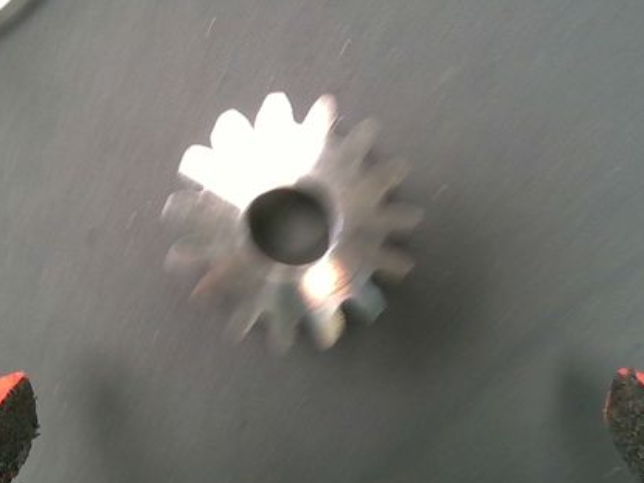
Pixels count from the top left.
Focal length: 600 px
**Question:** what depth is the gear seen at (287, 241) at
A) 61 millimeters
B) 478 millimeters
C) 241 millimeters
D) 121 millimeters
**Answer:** D

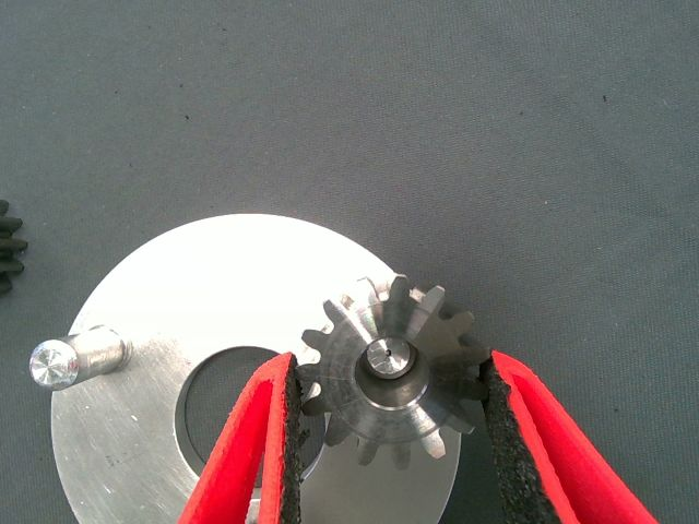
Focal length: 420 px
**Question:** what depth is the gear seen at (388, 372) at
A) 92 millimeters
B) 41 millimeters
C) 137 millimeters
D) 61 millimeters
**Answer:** A

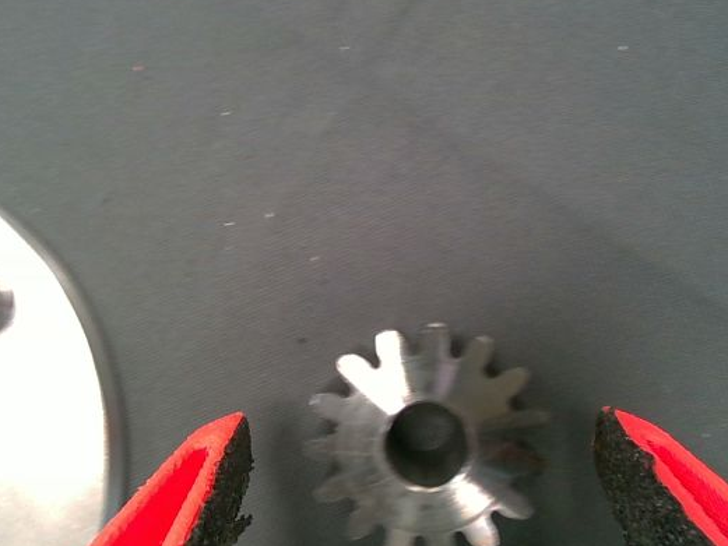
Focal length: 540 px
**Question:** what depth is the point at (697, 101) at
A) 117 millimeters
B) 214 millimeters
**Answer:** A

